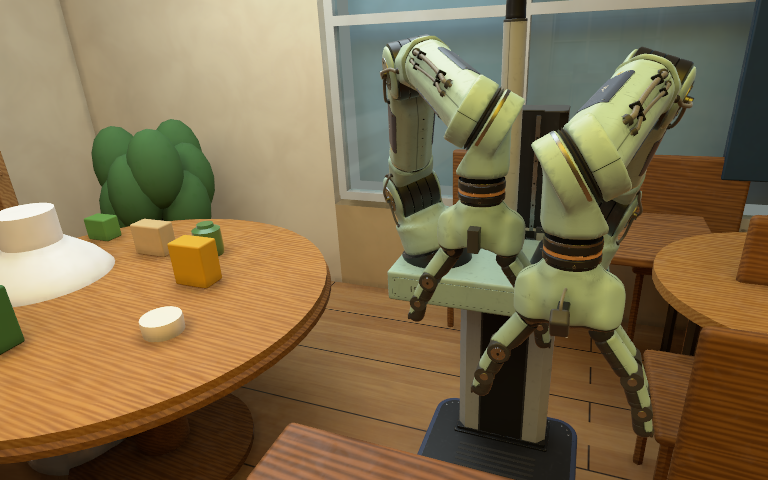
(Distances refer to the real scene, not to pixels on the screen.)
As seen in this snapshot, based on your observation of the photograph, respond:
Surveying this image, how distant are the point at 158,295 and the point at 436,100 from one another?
1413mm

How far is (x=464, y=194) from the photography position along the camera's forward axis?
0.63m

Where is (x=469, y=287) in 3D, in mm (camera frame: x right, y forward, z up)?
(200, 1178, -111)

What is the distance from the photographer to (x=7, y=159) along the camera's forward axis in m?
3.15

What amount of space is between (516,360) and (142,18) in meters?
3.07

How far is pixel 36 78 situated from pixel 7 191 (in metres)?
1.06

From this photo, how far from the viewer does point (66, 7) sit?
335.0 cm

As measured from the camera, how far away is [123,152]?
8.990ft

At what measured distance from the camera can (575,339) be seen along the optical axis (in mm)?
2640

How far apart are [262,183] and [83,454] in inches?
72.65

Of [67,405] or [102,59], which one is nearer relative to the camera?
[67,405]

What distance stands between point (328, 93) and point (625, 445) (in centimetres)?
230.1

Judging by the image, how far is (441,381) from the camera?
7.808ft

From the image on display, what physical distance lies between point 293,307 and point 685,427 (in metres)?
1.09

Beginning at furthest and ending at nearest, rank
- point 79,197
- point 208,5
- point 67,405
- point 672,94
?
point 79,197 → point 208,5 → point 67,405 → point 672,94

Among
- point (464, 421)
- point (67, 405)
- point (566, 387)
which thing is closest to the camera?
point (67, 405)

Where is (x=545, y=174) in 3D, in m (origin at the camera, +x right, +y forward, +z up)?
(0.158, 0.494, 0.064)

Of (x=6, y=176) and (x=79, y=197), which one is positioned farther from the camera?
(x=79, y=197)

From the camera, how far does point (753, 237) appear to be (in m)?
1.59

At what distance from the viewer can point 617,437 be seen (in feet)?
6.59

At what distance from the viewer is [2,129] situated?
3102mm

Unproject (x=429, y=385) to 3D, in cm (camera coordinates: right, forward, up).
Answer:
(21.3, 235.8, -68.0)

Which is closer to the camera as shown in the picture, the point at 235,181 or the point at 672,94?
the point at 672,94
